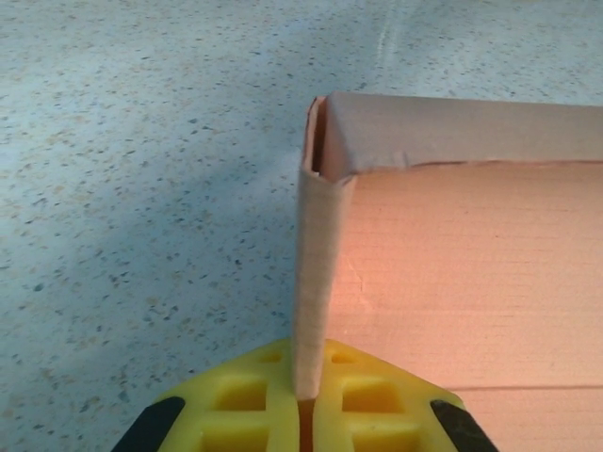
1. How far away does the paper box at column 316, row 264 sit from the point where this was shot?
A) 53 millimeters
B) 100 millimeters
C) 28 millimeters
A
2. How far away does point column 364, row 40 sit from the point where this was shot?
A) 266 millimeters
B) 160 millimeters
A
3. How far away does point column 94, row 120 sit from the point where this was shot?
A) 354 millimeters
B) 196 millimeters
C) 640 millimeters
B
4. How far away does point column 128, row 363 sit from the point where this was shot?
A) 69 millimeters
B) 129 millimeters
B
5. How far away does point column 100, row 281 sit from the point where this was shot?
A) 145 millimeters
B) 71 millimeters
A
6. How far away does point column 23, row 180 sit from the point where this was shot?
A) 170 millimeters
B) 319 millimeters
A
